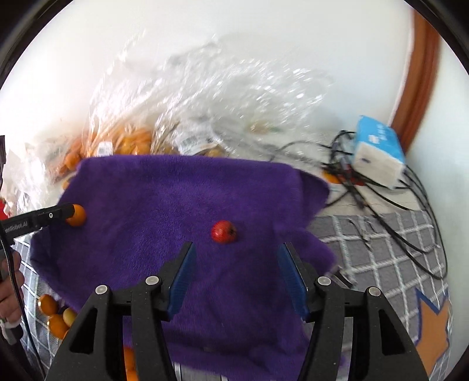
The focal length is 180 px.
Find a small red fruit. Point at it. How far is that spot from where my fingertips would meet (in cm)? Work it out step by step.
Where the fingertips would meet: pixel (239, 249), depth ≈ 12.9 cm
Small red fruit: pixel (224, 231), depth ≈ 16.3 cm
Ahead = object depth - fingertip depth = 16.3 - 12.9 = 3.4 cm
Right of the fingertips ≈ -1.4 cm
Down from the fingertips ≈ -0.7 cm
Distance = √(ahead² + right² + down²) = √(3.4² + (-1.4)² + (-0.7)²) = 3.7 cm
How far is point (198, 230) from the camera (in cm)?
18.4
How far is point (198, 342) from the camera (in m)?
0.116
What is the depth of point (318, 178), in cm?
19.7
